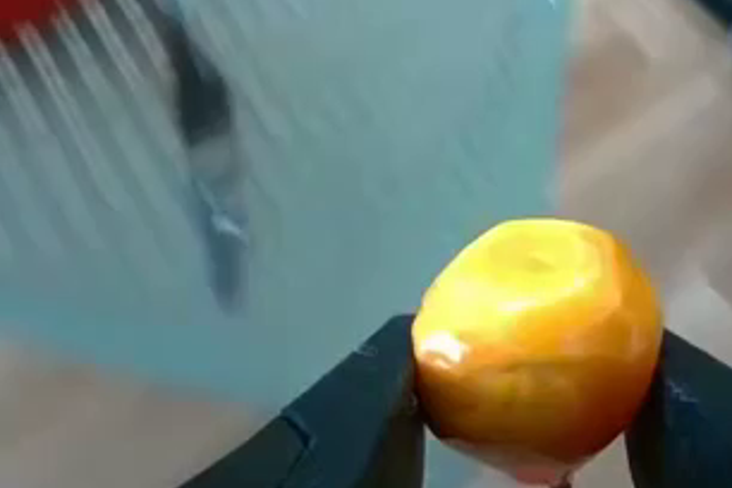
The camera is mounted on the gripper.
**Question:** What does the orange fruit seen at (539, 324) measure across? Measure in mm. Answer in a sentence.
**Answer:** A grasp on the orange fruit seen at (539, 324) requires a jaw opening of about 27 millimetres.

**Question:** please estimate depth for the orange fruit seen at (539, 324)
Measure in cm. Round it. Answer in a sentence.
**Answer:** The range from the camera to the orange fruit seen at (539, 324) is 8 centimetres.

